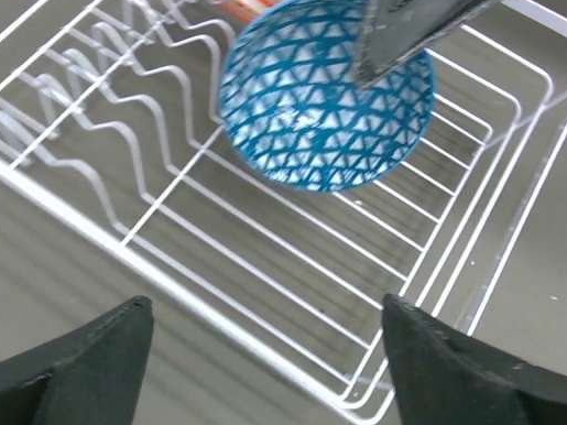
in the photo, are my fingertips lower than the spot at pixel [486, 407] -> No.
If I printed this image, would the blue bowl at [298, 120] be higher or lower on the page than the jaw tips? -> Higher.
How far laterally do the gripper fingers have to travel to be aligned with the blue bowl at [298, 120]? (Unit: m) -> 0.020 m right.
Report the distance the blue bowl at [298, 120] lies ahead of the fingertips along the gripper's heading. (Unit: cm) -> 15.0 cm.
